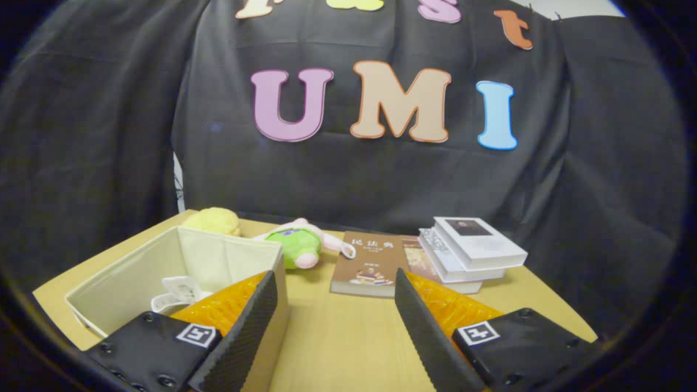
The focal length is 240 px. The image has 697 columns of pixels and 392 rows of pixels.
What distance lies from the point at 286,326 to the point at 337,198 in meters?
0.604

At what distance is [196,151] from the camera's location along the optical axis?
826mm

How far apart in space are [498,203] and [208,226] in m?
0.991

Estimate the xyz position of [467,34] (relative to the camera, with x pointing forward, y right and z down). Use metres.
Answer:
(0.696, 0.511, -0.764)

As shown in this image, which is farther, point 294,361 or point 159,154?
point 159,154

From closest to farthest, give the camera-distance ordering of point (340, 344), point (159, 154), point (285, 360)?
point (285, 360) < point (340, 344) < point (159, 154)

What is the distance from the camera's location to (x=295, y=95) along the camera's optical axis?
80.0 centimetres

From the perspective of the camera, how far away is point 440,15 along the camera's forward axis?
68.3 centimetres

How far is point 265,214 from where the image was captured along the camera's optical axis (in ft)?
3.016

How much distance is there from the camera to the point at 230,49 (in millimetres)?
739

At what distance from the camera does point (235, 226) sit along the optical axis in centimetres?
57.9

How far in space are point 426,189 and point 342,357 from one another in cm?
71.6

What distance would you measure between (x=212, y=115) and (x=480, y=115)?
1.062 meters

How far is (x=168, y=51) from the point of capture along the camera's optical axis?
591 mm

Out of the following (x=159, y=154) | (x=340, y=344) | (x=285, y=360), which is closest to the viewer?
(x=285, y=360)

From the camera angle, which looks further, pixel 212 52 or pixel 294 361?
pixel 212 52

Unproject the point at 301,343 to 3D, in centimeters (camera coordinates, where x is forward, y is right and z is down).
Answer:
(31.7, -7.4, 27.6)

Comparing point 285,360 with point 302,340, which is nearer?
point 285,360

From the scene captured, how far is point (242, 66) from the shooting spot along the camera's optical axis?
770 millimetres

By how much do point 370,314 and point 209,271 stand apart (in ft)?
1.016

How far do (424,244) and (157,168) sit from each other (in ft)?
3.211

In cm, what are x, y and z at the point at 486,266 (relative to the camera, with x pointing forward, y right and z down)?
(44.5, 30.1, 18.1)

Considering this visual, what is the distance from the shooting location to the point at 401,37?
733mm
